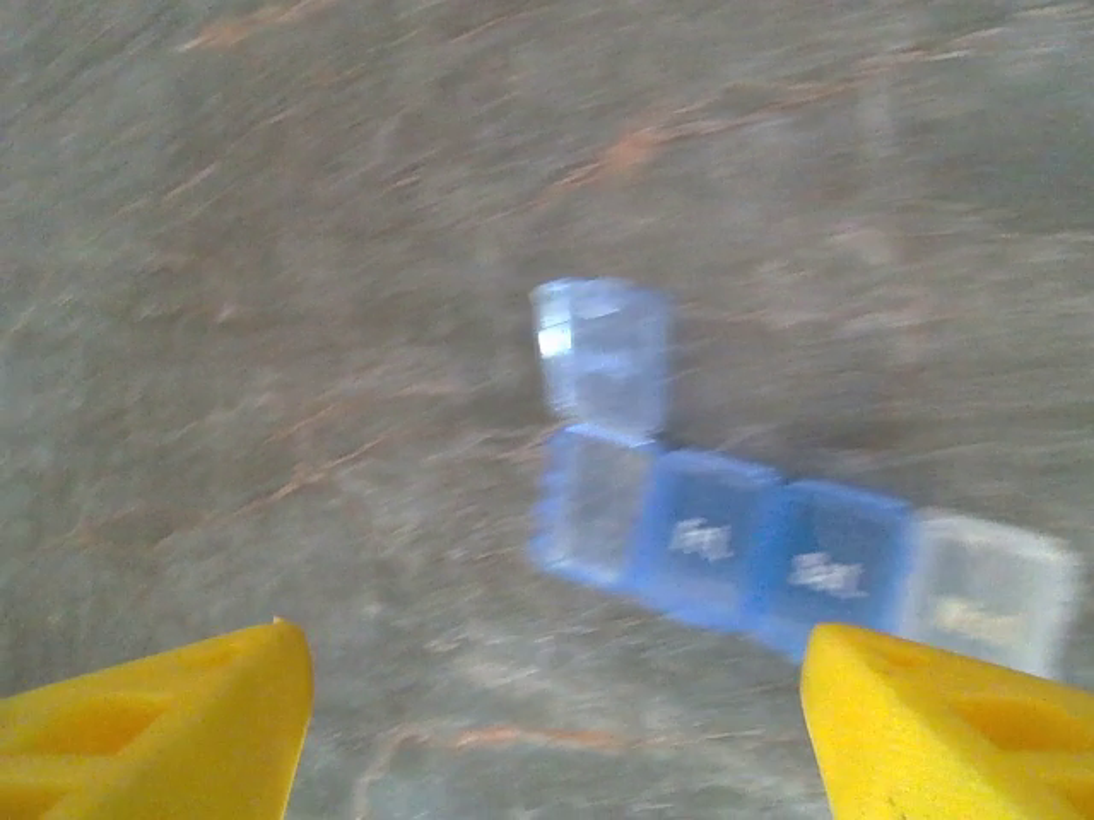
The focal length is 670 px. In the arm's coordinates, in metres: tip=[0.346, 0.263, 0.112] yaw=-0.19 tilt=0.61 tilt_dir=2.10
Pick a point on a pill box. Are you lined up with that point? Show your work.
Pill box: at (752, 547)
Where the gripper would land if lowered vertically: (681, 550)
Offset right in the picture ≈ 0.016 m
Offset up in the picture ≈ 0.002 m
Picture right, in the arm's axes = (cos(yaw), sin(yaw)) = (cos(-0.19), sin(-0.19)) = (0.982, -0.189)
Picture up, in the arm's axes = (-sin(yaw), cos(yaw)) = (0.189, 0.982)
Move = offset right · picture right + offset up · picture up = 0.016 · (0.982, -0.189) + 0.002 · (0.189, 0.982) = (0.016, -0.001) m
New position = tip + move = (0.346, 0.263) + (0.016, -0.001) = (0.362, 0.262) m
Length of the move = √(0.016² + (-0.001)²) = 0.016 m
Lined up (within 0.02 m)? 0.016 < 0.02, so yes
